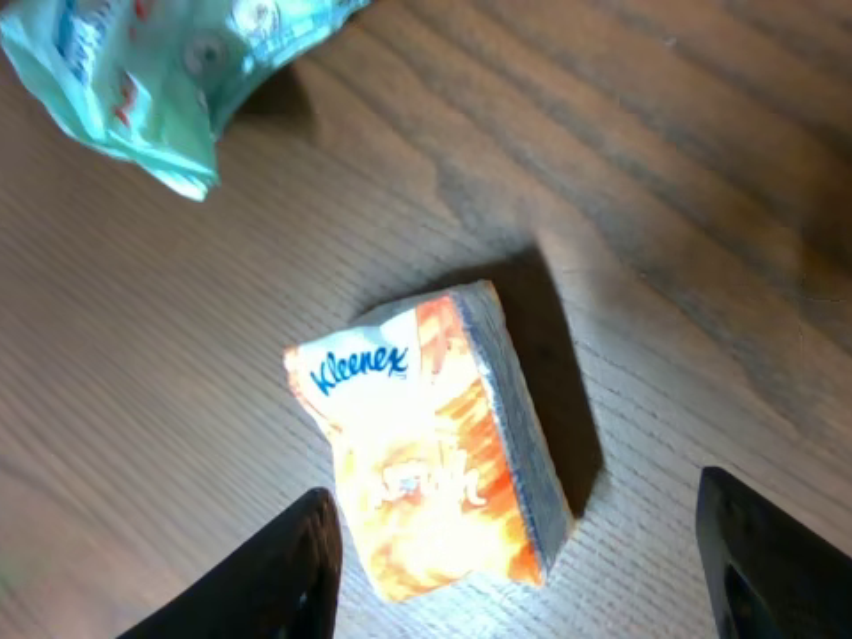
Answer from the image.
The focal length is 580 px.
> Suppose a bug flipped the camera feed horizontally. Would the teal packet at column 141, row 70 then show up to the right or left of the orange packet at column 409, row 384?
[1] right
[2] left
[1]
> To switch this shot from landscape to portrait, suppose you rotate it a quarter turn to the left, counterclockwise. Would the orange packet at column 409, row 384 then sit above or below the teal packet at column 141, row 70?
[1] above
[2] below
[1]
